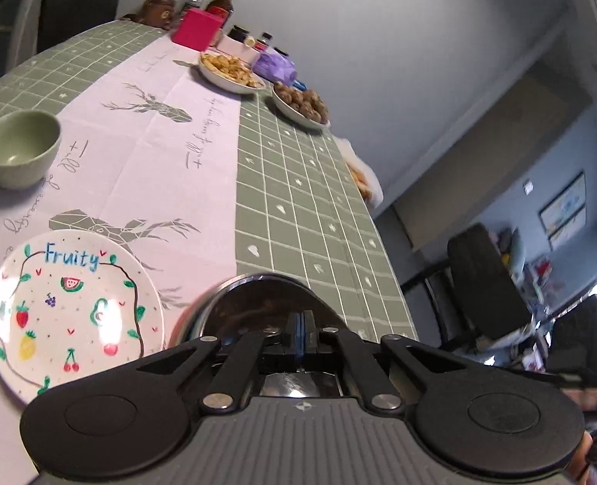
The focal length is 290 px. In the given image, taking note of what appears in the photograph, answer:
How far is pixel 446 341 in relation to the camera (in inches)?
32.64

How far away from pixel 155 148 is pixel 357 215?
395 mm

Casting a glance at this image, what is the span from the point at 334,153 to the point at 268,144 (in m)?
0.237

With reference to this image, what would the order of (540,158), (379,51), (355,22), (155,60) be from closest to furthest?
(155,60), (355,22), (379,51), (540,158)

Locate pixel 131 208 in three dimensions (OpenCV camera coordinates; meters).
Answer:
(-0.179, -0.038, 0.270)

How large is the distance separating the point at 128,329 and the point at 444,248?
9.336ft

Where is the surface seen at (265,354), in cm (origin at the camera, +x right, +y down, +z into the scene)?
(-1.2, 4.0, 9.7)

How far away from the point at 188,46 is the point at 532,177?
8.776 ft

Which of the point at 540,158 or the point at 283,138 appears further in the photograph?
the point at 540,158

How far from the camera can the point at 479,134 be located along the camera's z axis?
2248 mm

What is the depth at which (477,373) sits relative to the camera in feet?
0.202

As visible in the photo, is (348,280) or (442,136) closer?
(348,280)

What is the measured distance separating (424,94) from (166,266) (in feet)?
4.739

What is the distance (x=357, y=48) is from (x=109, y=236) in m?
1.199

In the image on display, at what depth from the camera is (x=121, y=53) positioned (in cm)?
45.4

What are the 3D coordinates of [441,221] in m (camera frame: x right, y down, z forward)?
(1.341, -0.203, 2.446)

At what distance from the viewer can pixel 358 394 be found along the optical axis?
0.209 feet

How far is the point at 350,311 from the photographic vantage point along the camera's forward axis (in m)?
0.376

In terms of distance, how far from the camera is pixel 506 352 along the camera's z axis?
2.736 metres

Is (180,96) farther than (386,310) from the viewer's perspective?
Yes

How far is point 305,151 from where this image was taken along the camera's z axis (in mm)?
627

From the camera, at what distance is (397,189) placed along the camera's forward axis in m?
1.681

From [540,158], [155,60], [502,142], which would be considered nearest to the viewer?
[155,60]
